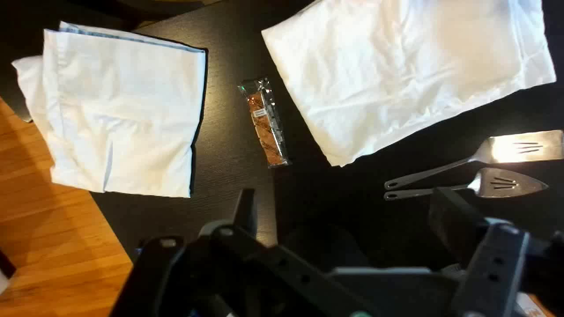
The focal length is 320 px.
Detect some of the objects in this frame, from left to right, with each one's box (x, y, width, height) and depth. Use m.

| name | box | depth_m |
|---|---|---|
| folded white cloth | [13, 22, 193, 175] | 0.558 |
| wrapped brown snack bar | [238, 77, 51, 90] | 0.535 |
| folded white cloth | [262, 0, 294, 166] | 0.511 |
| metal slotted spatula | [384, 130, 180, 60] | 0.546 |
| metal slotted spatula | [384, 168, 165, 32] | 0.580 |

